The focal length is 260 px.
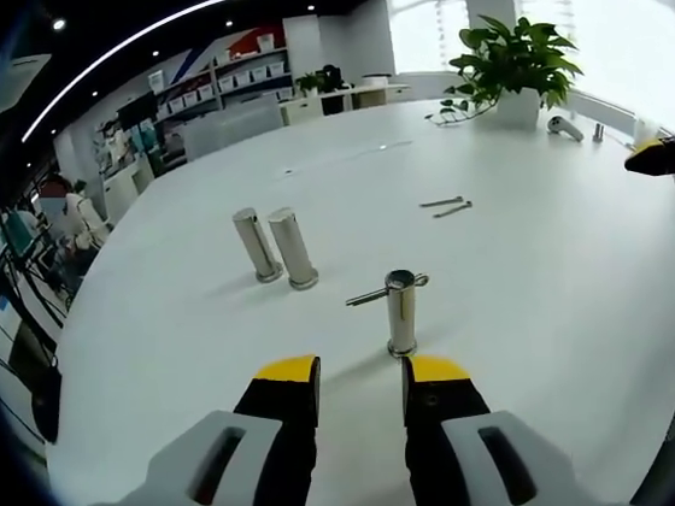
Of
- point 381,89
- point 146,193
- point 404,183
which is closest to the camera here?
point 404,183

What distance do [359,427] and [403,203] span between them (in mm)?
238

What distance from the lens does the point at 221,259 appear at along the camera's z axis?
10.35 inches

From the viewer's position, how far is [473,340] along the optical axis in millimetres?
140

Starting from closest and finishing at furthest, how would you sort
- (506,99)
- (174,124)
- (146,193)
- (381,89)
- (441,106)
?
1. (506,99)
2. (146,193)
3. (441,106)
4. (381,89)
5. (174,124)

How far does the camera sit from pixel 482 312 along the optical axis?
15.4 centimetres

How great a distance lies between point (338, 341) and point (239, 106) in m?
1.038

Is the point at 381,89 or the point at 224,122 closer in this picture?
the point at 224,122

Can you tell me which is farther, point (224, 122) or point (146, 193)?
point (224, 122)

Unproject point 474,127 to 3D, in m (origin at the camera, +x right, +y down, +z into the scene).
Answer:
(0.353, -0.330, 0.541)

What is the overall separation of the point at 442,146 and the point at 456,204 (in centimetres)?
23.3

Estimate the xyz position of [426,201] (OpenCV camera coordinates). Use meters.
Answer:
(0.102, -0.059, 0.278)

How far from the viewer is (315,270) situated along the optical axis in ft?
0.708

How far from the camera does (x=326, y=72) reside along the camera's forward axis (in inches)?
116.83

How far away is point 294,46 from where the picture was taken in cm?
369.8

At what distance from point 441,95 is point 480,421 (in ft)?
11.751

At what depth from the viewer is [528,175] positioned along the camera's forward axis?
0.298 metres

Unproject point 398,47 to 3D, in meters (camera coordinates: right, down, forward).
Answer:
(0.882, -3.204, 2.949)

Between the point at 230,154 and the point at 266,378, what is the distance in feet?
2.558

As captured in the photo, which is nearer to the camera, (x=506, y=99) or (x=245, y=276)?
(x=245, y=276)

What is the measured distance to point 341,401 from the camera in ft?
0.424

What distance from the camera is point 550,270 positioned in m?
0.162

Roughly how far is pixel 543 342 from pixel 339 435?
0.140m
